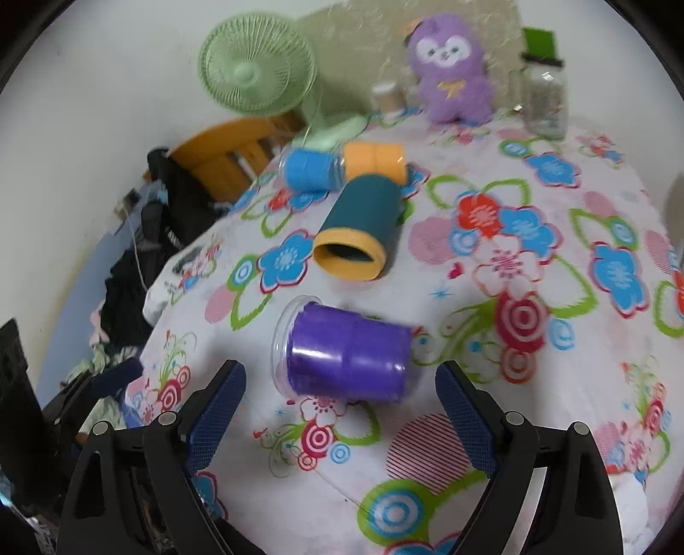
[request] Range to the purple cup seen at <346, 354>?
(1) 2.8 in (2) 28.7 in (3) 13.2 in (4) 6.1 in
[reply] 4
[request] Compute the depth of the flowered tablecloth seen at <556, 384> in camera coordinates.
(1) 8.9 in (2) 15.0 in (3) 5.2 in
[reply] 3
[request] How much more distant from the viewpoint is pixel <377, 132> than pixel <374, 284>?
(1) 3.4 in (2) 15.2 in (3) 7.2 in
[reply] 3
